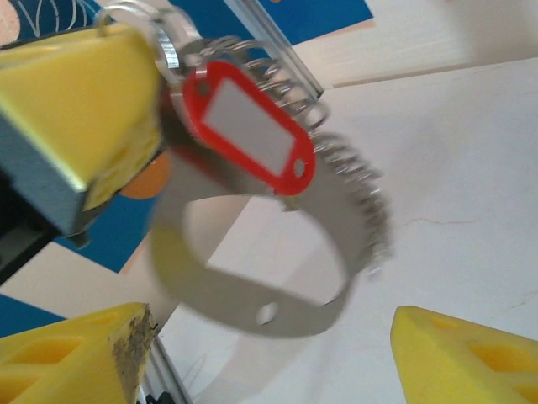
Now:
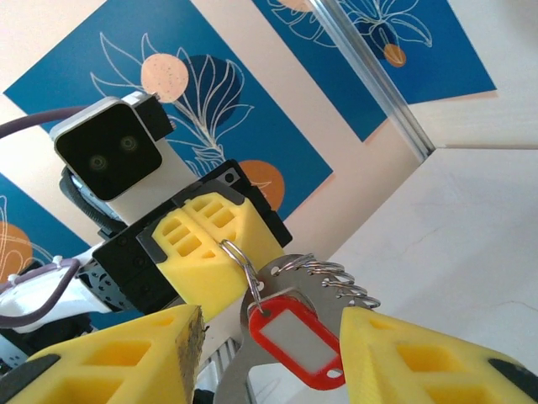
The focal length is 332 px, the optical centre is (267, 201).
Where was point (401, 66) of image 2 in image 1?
[279, 2]
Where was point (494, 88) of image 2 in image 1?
[371, 16]
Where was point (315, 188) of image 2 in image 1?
hidden
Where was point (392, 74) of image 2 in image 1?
[273, 13]
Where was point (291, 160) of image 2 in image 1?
hidden
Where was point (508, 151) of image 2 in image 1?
[389, 81]
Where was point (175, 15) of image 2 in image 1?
out of view
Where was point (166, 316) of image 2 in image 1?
on the gripper
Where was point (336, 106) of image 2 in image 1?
hidden
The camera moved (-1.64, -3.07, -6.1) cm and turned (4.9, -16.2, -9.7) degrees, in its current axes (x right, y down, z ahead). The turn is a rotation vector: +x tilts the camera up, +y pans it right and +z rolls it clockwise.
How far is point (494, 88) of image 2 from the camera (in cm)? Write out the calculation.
Same point in image 1: (371, 16)
Lens distortion: small
Without the rotation = (371, 16) rotated by (-4.9, 16.2, 9.7) degrees = (512, 57)
Parallax in y = 57 - 88 = -31 px
Pixels from centre = 57 - 201 = -144 px
Depth = (focal length * move down - pixels from centre * move ahead) / parallax = (332 * (-3.07) - (-144) * (-6.1)) / (-31) = (-1019.24 - 878.4) / (-31) = -1897.64 / (-31) = 61.2 cm
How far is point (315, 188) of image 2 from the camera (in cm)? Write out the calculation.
Same point in image 1: hidden, so can't triangulate
Estimated depth ~ 84.7 cm
